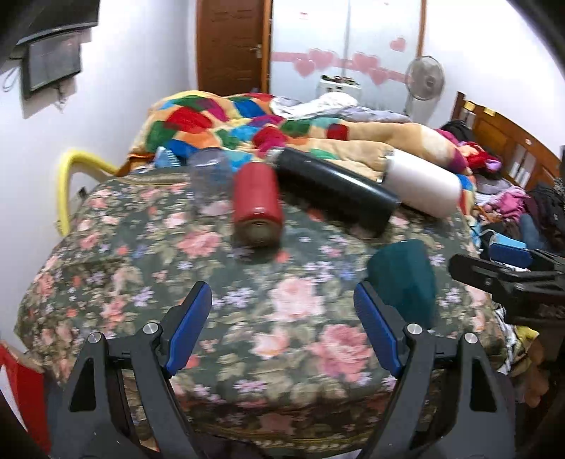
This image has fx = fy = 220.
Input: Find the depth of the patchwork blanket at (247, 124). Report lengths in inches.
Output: 31.9in
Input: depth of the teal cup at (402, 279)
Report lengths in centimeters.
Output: 17.3cm
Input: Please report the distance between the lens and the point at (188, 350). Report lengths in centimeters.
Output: 7.1cm
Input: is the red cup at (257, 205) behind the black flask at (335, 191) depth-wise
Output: No
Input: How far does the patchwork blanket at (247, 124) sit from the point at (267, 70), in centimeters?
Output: 135.5cm
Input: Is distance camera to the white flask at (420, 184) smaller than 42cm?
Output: Yes
